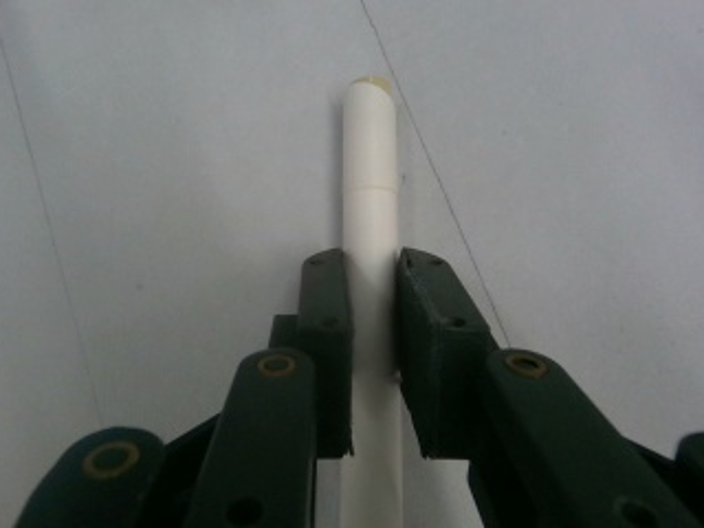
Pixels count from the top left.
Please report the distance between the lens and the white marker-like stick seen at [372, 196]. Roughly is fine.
It's about 4 inches away.

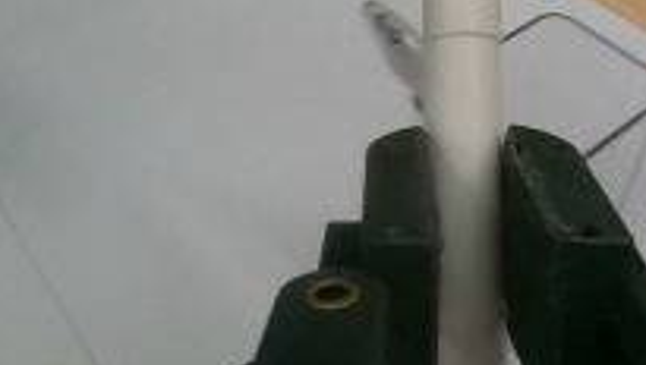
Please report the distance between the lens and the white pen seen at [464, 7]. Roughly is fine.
It's about 3 inches away.

